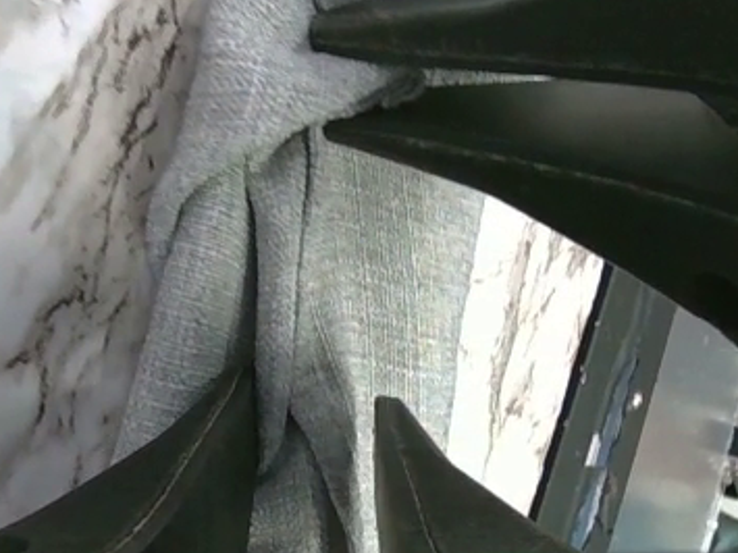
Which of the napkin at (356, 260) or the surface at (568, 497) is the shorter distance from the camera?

The napkin at (356, 260).

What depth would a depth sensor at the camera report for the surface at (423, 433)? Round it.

Approximately 12 cm.

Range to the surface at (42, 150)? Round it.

Approximately 11 cm.

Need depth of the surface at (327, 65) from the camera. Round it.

Approximately 14 cm.

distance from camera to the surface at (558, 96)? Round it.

Approximately 13 cm.

